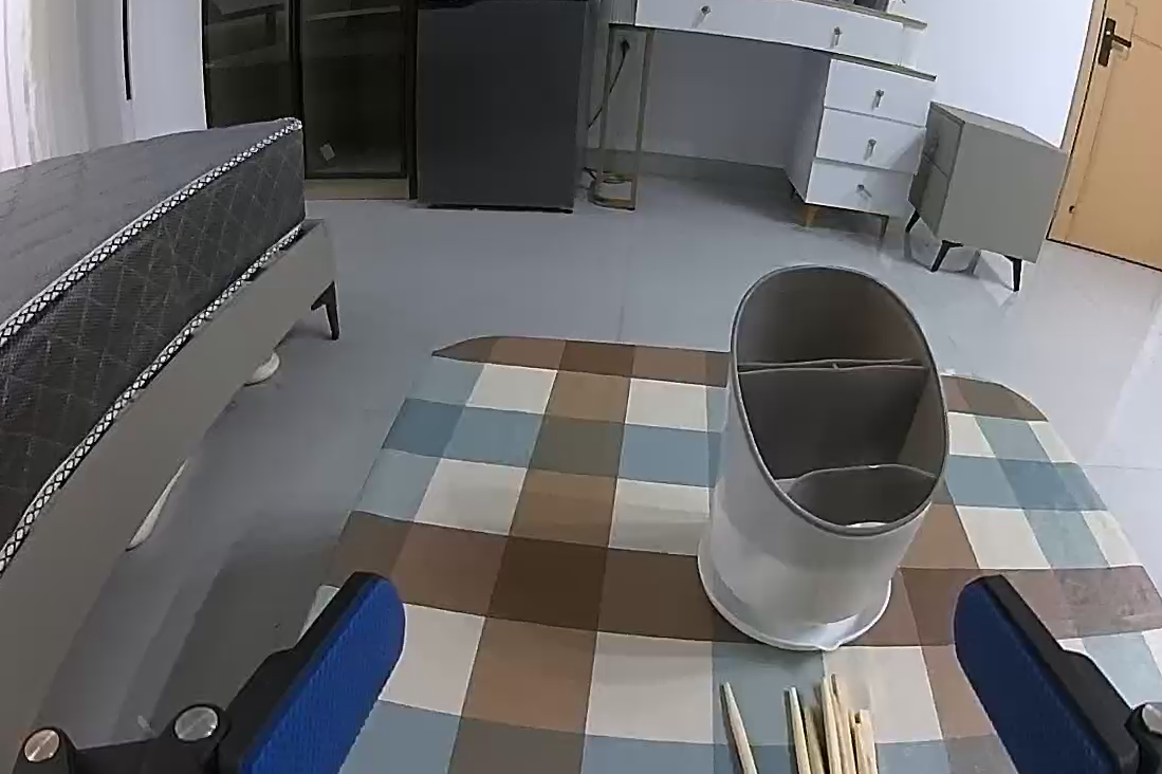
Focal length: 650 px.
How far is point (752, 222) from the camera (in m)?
1.967
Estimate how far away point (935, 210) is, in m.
1.784
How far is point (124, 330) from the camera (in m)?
0.552
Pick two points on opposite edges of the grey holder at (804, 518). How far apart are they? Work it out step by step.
Actual size ≈ 20.1 cm
Opposite edges: (800, 649), (857, 272)
Size in the image = √((857 − 800)² + (649 − 272)²) = 381 px
